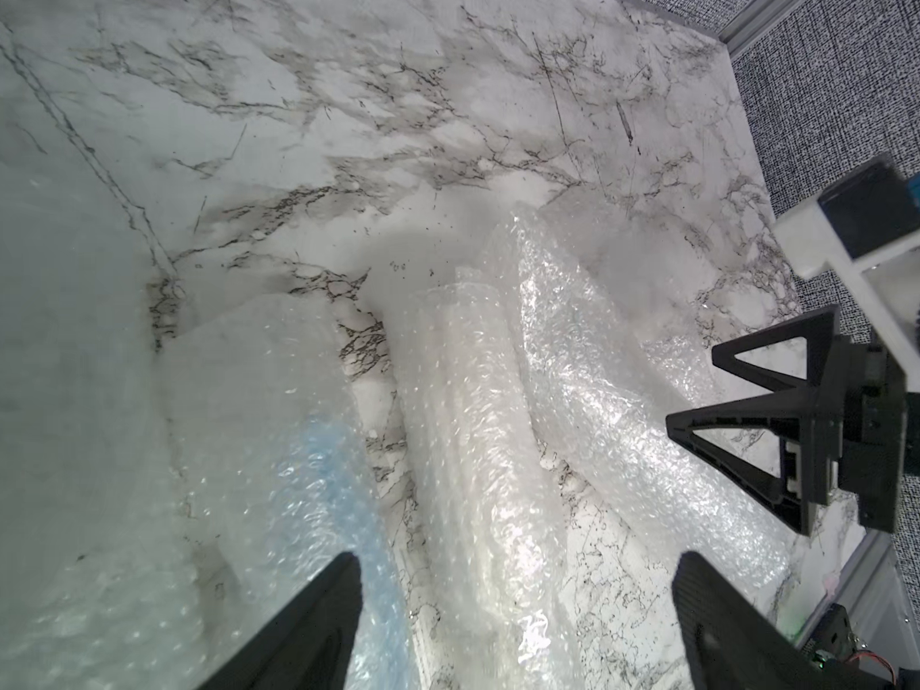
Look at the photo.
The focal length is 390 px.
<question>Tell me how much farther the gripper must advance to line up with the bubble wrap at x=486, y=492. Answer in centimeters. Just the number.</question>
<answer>7.8</answer>
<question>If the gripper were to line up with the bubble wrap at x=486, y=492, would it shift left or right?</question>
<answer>left</answer>
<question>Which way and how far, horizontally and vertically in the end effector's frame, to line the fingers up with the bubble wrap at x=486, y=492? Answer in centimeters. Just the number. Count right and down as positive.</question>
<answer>[-1.3, 5.6]</answer>
